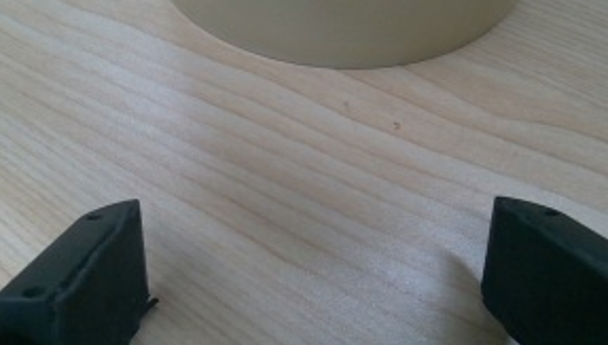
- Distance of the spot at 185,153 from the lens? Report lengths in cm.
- 12.0 centimeters
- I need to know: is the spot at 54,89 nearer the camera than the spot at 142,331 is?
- no
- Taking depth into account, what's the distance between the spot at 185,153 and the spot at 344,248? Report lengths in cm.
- 4.8 centimeters
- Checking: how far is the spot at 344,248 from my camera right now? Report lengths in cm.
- 10.9 centimeters
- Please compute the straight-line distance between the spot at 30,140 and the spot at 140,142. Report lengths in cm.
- 3.0 centimeters
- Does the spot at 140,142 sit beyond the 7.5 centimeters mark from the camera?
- yes
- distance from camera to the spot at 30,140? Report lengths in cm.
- 12.0 centimeters
